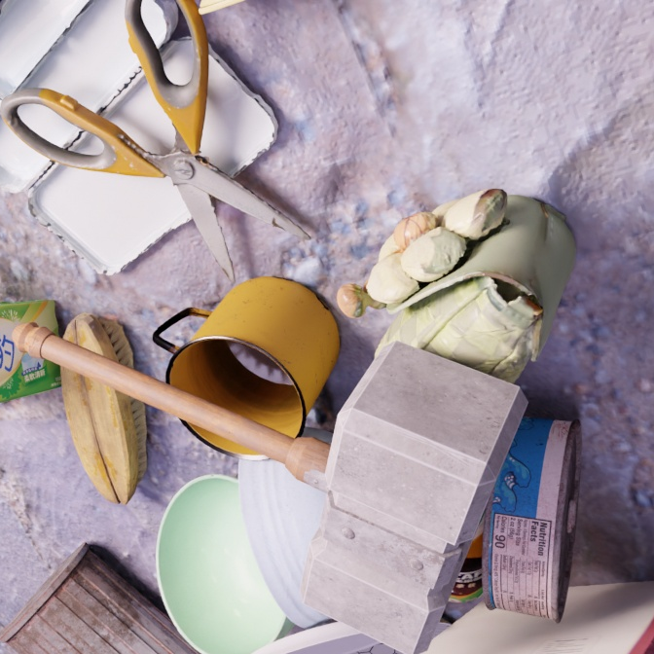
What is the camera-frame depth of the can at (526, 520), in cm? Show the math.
Edges: (540, 418), (521, 613)
Physical size across the view: about 12.8 cm
Size in the image = sqrt((540 - 521)^2 + (613 - 418)^2) = 196 px
Focal length: about 890 px
Depth = focal length * physical size / size in the image = 890 * 12.8 / 196 = 58.1 cm
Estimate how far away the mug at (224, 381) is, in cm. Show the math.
Edges: (165, 381), (327, 306)
Physical size across the view: about 12.7 cm
Size in the image = sqrt((327 - 165)^2 + (381 - 306)^2) = 179 px
Depth = focal length * physical size / size in the image = 890 * 12.7 / 179 = 63.1 cm
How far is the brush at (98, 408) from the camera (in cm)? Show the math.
Edges: (81, 313), (126, 503)
Physical size across the view: about 16.6 cm
Size in the image = sqrt((126 - 81)^2 + (503 - 313)^2) = 195 px
Depth = focal length * physical size / size in the image = 890 * 16.6 / 195 = 75.8 cm
